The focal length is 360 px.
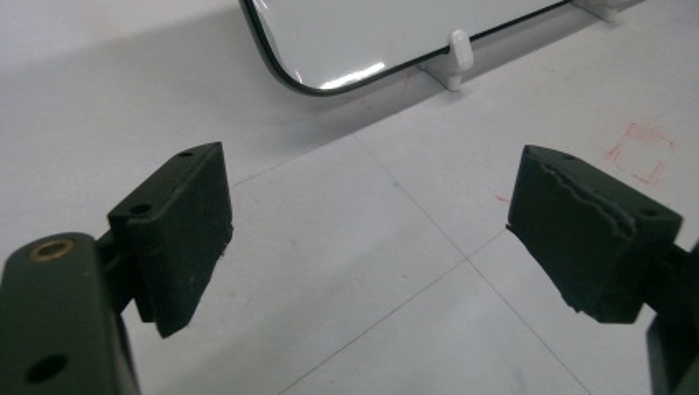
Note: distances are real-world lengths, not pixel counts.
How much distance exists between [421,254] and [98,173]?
0.524 feet

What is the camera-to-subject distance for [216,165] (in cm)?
9.4

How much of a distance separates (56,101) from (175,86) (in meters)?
0.064

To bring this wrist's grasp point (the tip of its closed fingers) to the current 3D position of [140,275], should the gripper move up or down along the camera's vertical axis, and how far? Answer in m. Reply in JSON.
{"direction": "down", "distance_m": 0.020}

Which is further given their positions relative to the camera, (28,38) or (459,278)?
(28,38)

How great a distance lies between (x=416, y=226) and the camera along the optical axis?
0.168 metres

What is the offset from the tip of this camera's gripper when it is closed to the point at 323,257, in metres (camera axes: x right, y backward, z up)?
(-0.016, -0.049, -0.031)

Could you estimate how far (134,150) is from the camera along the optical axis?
18.3cm

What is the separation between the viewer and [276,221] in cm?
16.5

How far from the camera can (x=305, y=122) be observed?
0.202m

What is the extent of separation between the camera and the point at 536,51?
25.6cm

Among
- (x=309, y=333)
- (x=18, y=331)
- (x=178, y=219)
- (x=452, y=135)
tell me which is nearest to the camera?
(x=18, y=331)

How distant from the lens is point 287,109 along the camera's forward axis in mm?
208

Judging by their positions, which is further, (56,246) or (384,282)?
(384,282)

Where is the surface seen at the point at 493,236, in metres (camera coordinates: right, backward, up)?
(0.068, -0.168, -0.018)

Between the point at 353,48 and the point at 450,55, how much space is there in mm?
64

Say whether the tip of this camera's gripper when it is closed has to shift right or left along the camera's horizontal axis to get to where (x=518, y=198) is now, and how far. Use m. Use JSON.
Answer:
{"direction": "right", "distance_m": 0.041}

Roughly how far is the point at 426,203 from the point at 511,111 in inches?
3.67

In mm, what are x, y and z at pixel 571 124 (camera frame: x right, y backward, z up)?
(134, -215, 45)

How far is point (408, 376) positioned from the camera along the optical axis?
131 mm

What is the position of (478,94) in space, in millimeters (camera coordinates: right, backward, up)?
(81, -225, 65)

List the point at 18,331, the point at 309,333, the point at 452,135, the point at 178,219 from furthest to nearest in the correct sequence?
the point at 452,135
the point at 309,333
the point at 178,219
the point at 18,331

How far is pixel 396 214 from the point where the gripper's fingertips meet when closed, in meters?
0.067

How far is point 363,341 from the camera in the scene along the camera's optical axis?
137 mm

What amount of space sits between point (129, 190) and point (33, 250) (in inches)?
4.56

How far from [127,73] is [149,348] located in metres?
0.170

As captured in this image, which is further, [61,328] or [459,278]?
[459,278]
